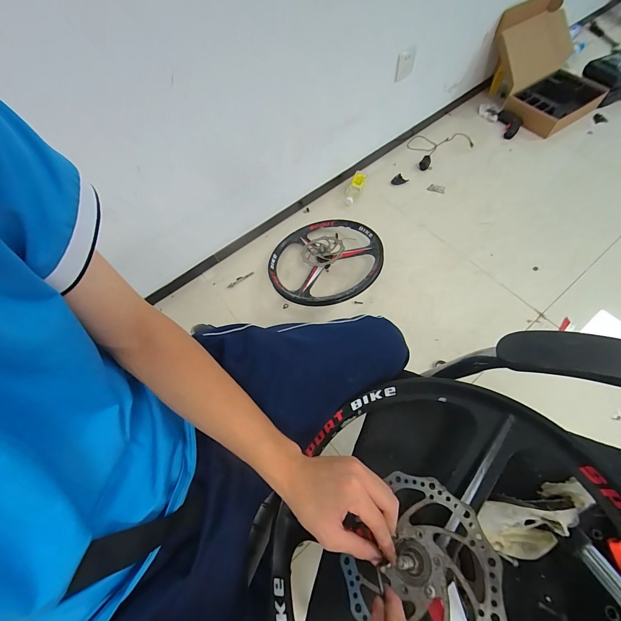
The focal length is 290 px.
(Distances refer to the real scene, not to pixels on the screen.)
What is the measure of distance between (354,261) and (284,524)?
2.775ft

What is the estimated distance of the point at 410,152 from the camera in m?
1.398

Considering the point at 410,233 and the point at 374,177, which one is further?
the point at 374,177

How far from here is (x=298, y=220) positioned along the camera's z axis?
49.49 inches

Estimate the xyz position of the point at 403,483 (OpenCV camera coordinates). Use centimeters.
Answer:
(10.6, 19.7, 33.2)

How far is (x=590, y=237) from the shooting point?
1084 mm

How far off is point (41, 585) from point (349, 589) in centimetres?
27.0

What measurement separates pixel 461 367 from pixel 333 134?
3.635 ft

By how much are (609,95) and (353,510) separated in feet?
6.906

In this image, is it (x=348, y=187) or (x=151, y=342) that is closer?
(x=151, y=342)

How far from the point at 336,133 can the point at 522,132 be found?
2.912 feet

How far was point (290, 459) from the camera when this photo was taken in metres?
0.329

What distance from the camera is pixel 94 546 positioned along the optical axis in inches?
10.62

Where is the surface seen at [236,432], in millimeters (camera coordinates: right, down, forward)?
(-82, 134, 322)

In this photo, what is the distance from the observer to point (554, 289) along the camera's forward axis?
3.398 ft

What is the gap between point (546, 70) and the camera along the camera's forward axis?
1454 millimetres

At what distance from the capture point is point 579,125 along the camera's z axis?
1.369m

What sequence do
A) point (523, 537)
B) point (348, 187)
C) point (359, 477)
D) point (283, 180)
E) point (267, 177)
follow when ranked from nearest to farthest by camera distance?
point (359, 477), point (523, 537), point (267, 177), point (283, 180), point (348, 187)

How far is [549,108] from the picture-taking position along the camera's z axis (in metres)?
1.329

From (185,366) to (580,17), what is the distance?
2.789m

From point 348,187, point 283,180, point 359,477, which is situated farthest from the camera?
point 348,187

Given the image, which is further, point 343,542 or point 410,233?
point 410,233

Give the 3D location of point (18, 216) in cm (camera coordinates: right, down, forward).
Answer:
(-19.0, -6.1, 19.0)
